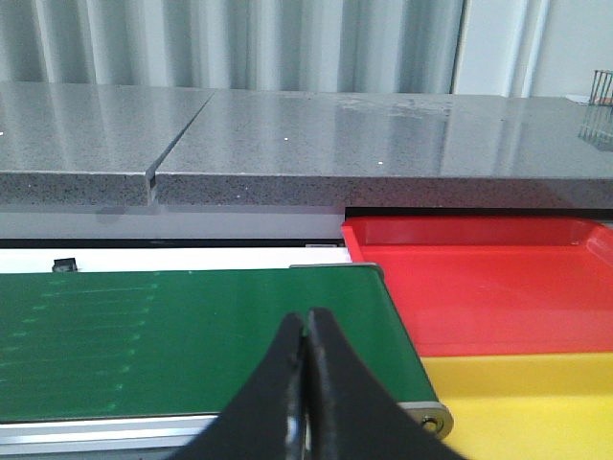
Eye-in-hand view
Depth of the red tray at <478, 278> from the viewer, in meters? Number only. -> 0.512
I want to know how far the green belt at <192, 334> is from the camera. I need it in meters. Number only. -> 0.306
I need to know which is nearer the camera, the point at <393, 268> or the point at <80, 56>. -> point at <393, 268>
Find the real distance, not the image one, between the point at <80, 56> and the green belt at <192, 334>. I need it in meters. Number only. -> 1.011
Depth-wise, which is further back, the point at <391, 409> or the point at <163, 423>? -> point at <163, 423>
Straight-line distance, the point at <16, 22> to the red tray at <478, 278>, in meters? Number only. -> 1.111
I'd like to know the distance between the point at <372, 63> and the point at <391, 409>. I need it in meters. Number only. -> 1.121
